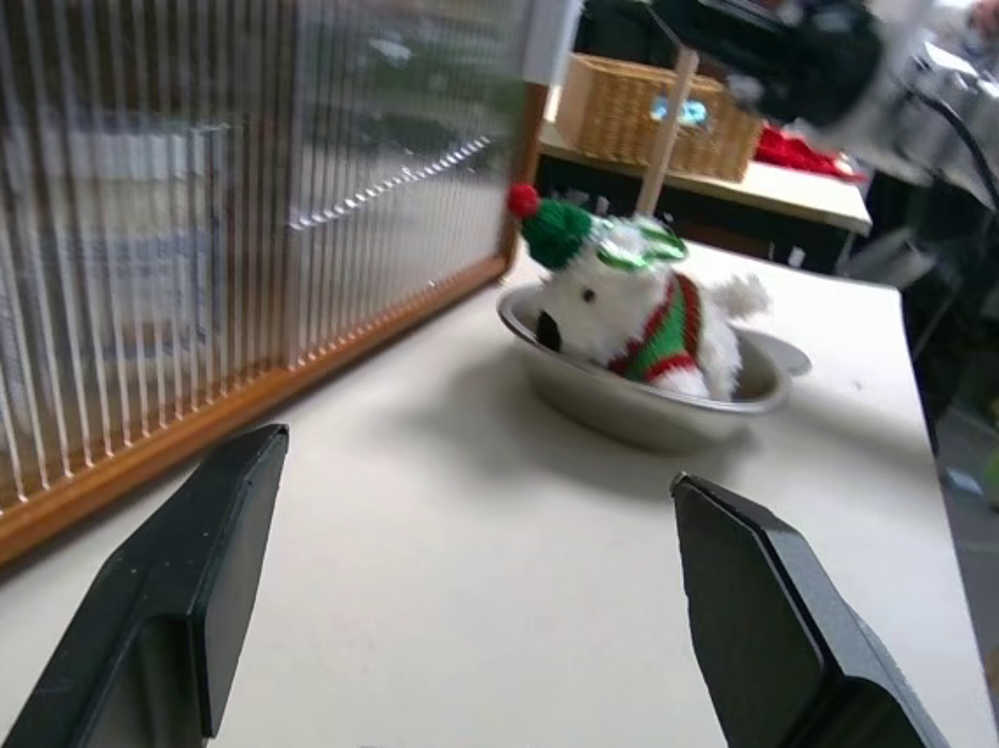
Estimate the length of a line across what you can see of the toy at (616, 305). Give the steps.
Real span ≈ 7.4 cm
Endpoints: (594, 361), (651, 218)
Span in the image = √((651 - 594)² + (361 - 218)²) = 154 px
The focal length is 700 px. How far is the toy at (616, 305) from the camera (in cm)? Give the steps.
Depth = focal length · real span / span in the image = 700 · 7.4 / 154 = 33.6 cm
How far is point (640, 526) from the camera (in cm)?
29.5
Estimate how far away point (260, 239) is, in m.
0.268
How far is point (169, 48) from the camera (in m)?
0.199
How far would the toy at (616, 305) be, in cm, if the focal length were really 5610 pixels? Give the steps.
Depth = focal length · real span / span in the image = 5610 · 7.4 / 154 = 269.6 cm
